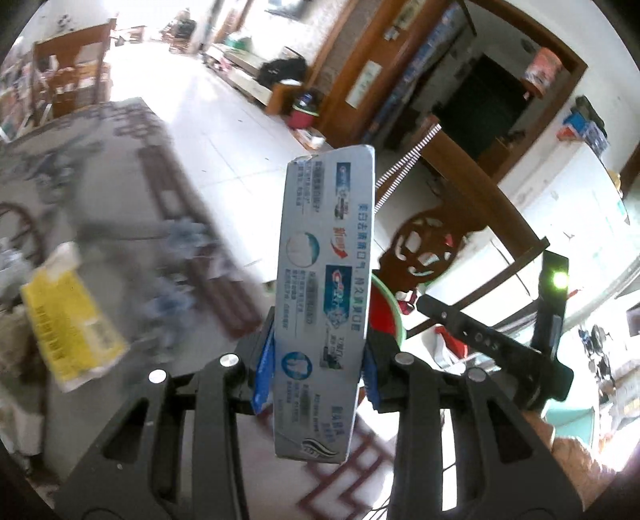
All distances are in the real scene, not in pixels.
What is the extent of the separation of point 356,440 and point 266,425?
0.315ft

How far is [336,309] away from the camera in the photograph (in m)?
0.091

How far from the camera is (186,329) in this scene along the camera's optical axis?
0.675 feet

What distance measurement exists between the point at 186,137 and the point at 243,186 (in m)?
0.657

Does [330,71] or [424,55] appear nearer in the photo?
[424,55]

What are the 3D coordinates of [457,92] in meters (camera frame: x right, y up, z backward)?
(1.684, 1.931, -2.157)

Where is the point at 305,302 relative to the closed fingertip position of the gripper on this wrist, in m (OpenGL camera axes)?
(-0.004, 0.015, 0.037)

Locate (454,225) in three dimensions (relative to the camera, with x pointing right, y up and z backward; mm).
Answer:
(298, 59, -480)

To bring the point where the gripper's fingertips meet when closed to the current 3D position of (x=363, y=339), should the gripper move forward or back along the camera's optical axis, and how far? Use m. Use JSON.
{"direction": "back", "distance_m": 0.042}

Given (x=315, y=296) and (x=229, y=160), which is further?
(x=229, y=160)

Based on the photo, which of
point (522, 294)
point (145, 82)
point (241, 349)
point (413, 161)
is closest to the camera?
point (241, 349)

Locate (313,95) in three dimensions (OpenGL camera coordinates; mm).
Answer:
(-45, 1433, -1939)

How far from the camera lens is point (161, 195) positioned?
0.912ft

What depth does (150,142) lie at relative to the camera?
1.057ft

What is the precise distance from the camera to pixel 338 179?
94 millimetres

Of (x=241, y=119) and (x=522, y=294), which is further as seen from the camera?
(x=241, y=119)

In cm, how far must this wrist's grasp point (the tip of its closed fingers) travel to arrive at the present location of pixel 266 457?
16.5

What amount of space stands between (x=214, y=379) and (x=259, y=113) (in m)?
2.479

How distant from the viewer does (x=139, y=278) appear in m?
0.209

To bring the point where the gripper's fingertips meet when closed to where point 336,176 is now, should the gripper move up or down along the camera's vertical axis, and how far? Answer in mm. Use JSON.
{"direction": "up", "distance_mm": 65}

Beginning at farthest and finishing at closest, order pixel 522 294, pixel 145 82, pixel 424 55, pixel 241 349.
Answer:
pixel 145 82, pixel 424 55, pixel 522 294, pixel 241 349

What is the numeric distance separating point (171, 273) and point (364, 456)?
0.938 feet

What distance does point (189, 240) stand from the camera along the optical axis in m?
0.261

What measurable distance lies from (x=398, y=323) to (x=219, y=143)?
1691mm

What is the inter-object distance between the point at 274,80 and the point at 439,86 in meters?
1.756

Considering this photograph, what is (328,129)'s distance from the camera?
2083 millimetres

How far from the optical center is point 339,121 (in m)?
1.972
